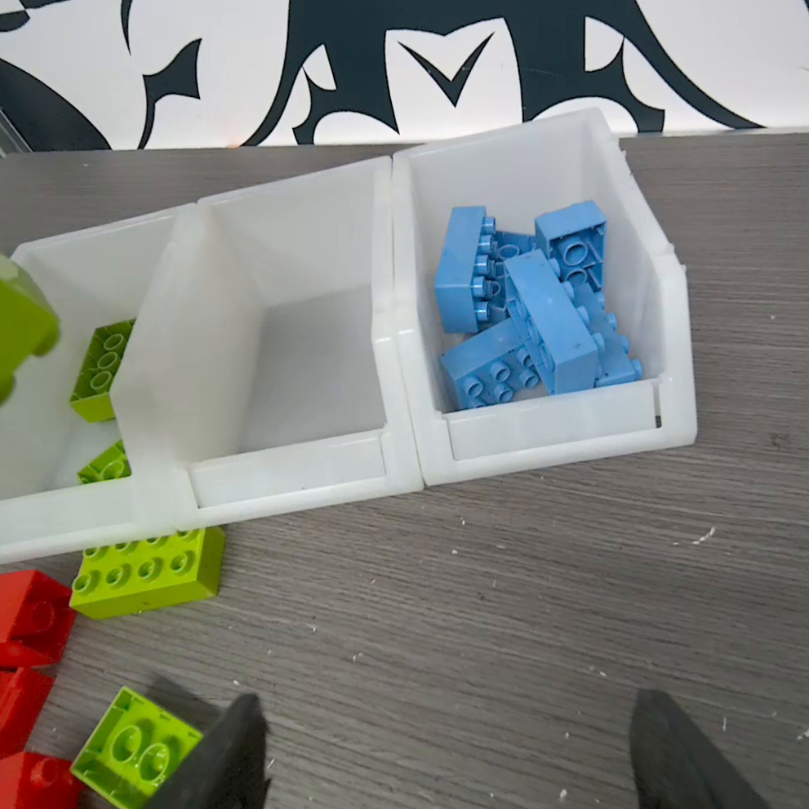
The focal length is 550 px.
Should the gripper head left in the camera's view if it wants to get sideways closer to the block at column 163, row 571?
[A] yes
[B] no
A
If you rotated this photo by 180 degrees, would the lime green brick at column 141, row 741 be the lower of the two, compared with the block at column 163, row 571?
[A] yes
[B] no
B
